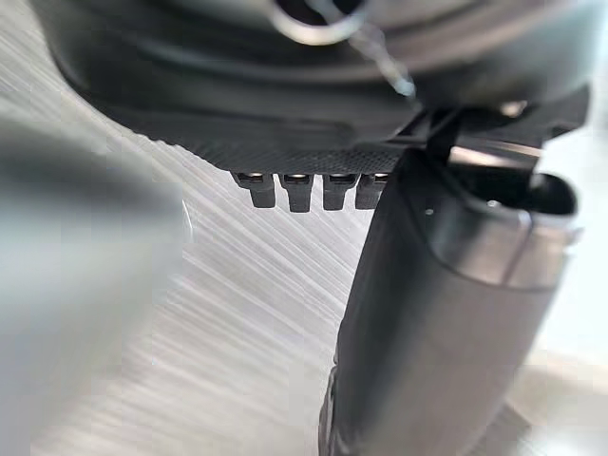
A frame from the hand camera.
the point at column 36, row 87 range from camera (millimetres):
438
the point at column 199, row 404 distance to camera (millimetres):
619
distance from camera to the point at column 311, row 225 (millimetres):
704
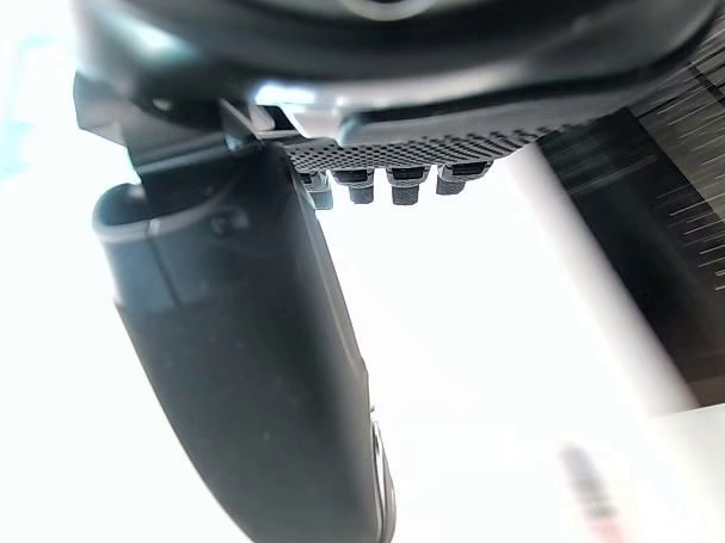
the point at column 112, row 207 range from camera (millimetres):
48
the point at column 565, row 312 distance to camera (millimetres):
346
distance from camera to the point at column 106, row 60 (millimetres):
44
